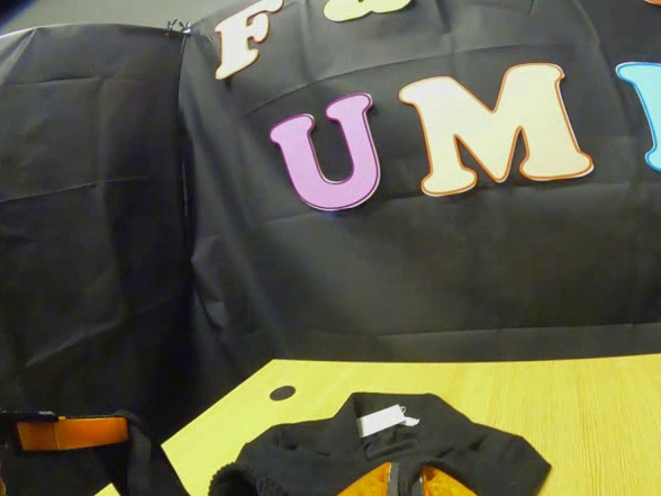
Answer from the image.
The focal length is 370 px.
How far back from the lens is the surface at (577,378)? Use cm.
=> 43.3 cm from the camera.
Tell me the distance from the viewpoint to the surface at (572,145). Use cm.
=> Roughly 60.5 cm.
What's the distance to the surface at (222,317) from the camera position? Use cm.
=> I'd estimate 102.6 cm.
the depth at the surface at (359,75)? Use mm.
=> I'd estimate 813 mm.
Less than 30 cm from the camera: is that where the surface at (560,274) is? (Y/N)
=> N
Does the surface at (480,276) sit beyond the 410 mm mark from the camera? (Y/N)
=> Y
